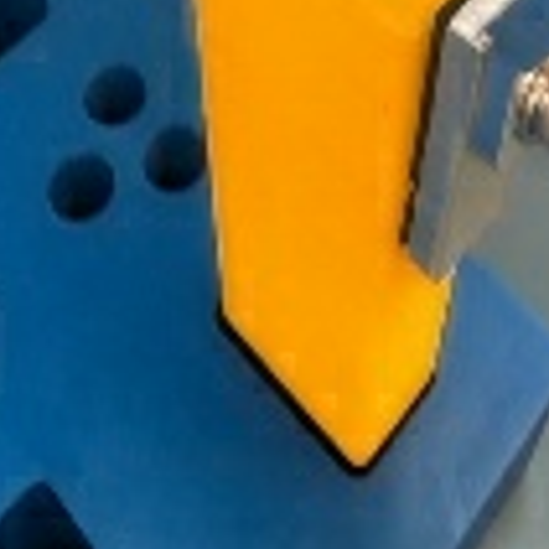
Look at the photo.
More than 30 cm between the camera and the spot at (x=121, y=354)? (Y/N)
N
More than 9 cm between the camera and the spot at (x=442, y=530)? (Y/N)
Y
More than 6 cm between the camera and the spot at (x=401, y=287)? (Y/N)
Y
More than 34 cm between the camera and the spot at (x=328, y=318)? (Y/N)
N
